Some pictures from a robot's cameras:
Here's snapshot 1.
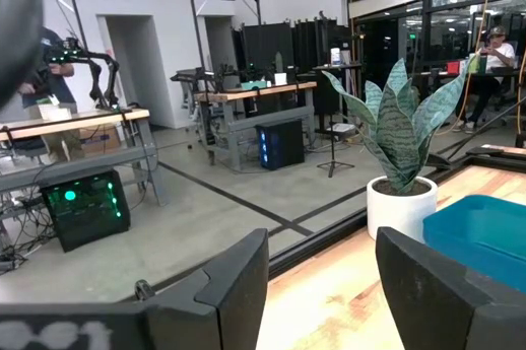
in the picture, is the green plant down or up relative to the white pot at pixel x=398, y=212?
Up.

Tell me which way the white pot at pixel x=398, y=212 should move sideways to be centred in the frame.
Left.

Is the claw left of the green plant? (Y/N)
Y.

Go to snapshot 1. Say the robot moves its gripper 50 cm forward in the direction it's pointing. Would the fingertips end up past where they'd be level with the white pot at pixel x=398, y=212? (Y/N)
Y.

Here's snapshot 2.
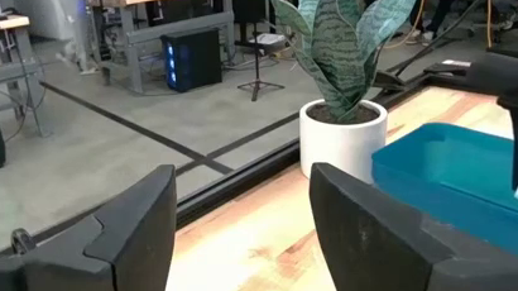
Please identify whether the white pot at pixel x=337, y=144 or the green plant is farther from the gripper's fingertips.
The white pot.

